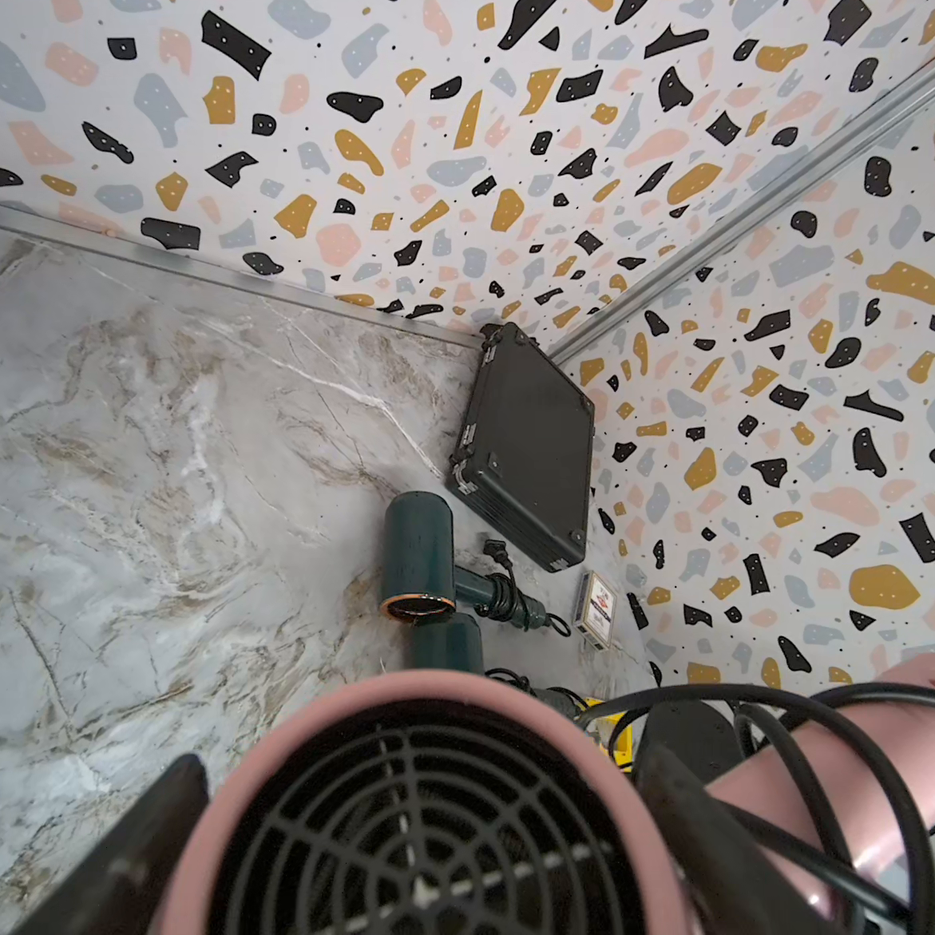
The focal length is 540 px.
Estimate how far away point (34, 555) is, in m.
0.379
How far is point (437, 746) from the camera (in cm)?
7.8
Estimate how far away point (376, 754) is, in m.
0.077
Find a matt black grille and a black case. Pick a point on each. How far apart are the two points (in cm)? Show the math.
Matt black grille: pixel (425, 823), depth: about 7.2 cm
Black case: pixel (520, 464), depth: about 67.8 cm
Gap across the image: about 13.4 cm
Depth gap = 67.8 - 7.2 = 60.6 cm
Distance = sqrt(gap across the image^2 + depth gap^2) = sqrt(13.4^2 + 60.6^2) = 62.1 cm
